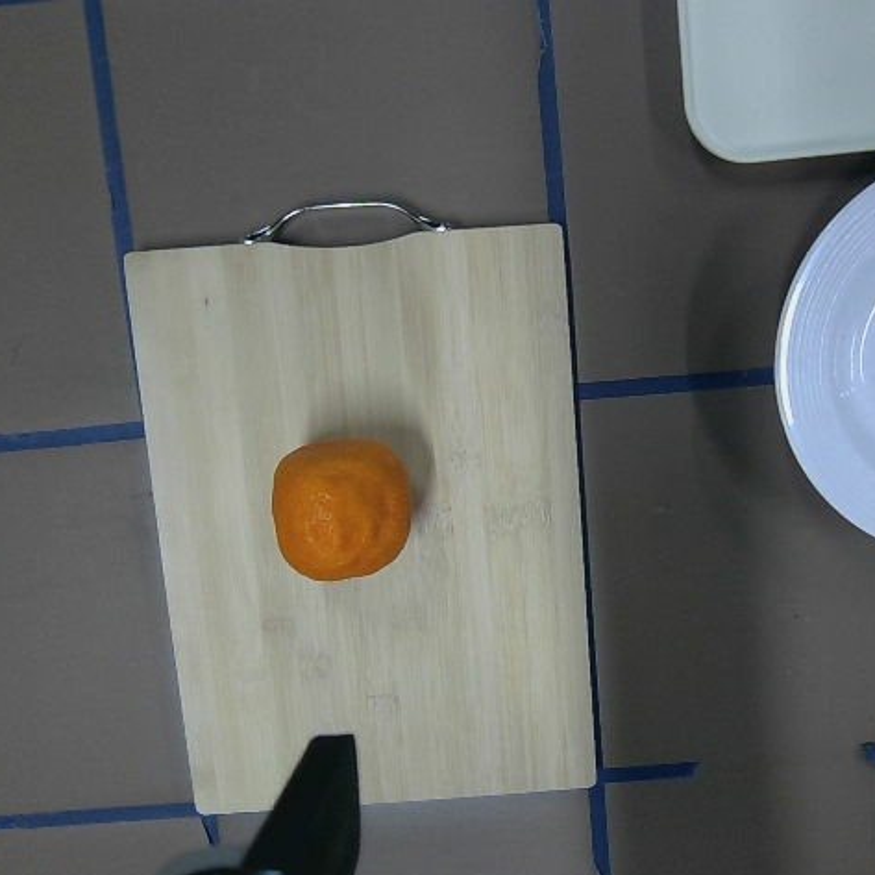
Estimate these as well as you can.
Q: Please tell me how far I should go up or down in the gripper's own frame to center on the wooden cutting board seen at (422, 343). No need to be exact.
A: 8 centimetres up
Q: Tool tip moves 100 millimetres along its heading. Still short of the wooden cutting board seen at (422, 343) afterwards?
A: Yes
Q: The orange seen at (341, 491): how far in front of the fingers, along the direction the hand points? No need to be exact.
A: 27 centimetres
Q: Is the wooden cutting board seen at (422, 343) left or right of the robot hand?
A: Left
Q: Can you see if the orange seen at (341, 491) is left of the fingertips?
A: Yes
